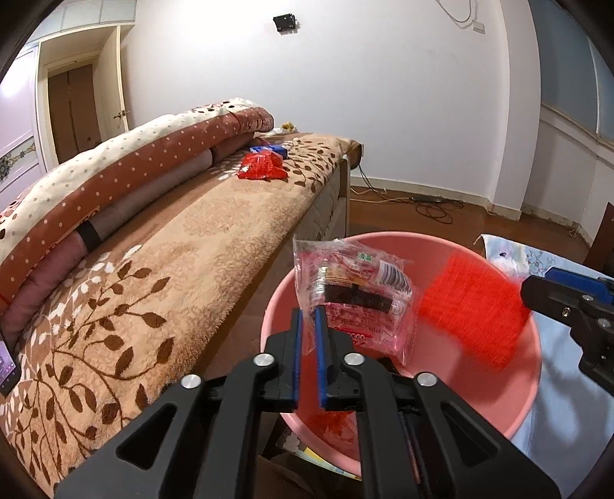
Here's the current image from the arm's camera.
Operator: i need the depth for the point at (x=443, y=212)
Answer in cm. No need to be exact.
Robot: Around 132 centimeters.
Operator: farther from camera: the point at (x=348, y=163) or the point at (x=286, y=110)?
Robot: The point at (x=286, y=110).
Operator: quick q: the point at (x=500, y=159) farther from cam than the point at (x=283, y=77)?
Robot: No.
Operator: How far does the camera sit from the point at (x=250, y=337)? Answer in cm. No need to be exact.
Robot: Around 26 centimeters.
